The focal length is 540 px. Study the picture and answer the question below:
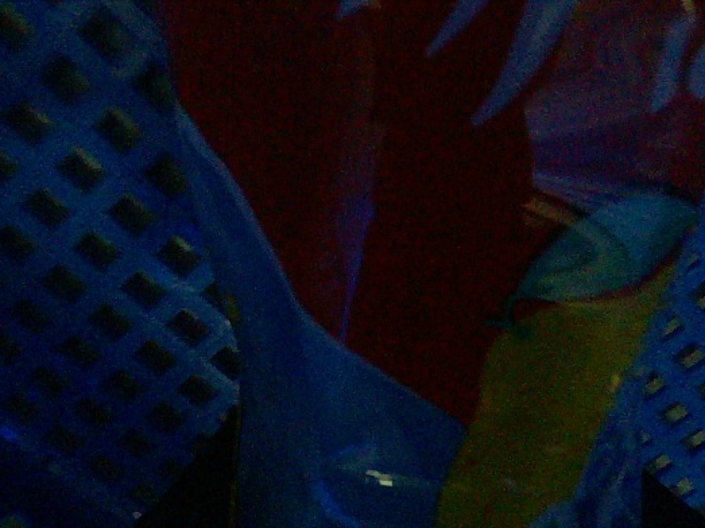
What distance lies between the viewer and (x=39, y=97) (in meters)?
0.118

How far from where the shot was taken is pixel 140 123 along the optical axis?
12.1 centimetres

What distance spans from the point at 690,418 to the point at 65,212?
0.182 metres

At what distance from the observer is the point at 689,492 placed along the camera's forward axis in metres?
0.168

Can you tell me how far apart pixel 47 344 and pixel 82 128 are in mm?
58

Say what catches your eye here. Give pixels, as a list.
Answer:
- drink (390, 132)

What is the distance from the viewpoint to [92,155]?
0.404 ft

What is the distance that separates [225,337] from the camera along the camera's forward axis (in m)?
0.141

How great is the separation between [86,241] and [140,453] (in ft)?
0.207

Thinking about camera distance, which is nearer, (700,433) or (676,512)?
(676,512)

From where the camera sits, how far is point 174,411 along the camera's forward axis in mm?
148

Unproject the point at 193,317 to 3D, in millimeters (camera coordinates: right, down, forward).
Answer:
(-41, 14, 139)

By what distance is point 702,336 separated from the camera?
149mm

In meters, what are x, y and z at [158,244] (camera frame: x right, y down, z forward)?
(-0.048, -0.005, 0.132)

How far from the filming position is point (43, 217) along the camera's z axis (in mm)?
128

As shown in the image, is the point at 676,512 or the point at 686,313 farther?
the point at 686,313

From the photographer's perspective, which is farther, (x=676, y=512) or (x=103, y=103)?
(x=103, y=103)

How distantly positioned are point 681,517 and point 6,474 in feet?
0.521
